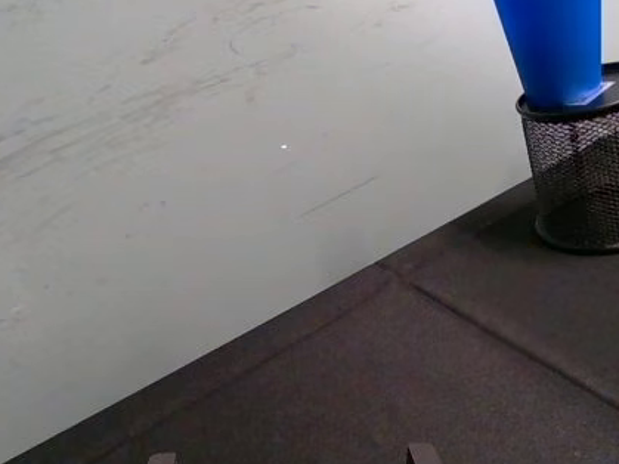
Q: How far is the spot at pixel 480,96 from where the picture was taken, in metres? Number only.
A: 0.775
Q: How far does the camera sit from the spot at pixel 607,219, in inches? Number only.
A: 14.8
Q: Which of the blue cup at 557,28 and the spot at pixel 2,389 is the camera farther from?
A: spot at pixel 2,389
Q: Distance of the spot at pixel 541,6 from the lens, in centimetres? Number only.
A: 34.6
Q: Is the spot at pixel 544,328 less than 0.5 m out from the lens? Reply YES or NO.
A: YES
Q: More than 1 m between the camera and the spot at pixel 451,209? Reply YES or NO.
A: NO
